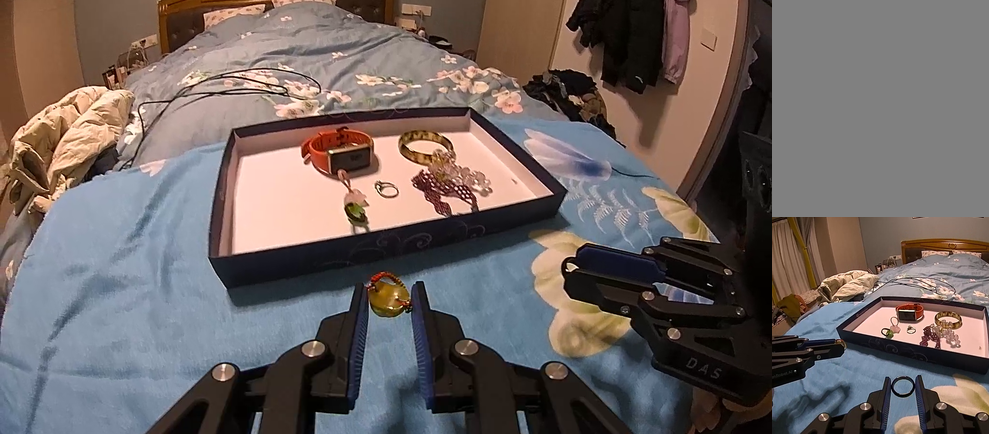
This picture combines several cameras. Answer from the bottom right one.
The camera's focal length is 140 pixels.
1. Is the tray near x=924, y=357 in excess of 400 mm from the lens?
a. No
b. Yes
a
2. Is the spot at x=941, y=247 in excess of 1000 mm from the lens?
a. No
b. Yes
b
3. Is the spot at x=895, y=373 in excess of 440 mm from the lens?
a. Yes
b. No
b
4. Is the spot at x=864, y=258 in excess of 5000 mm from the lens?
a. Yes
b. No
b
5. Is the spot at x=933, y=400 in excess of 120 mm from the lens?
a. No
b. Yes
a
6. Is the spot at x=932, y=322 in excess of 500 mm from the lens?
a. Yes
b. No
b
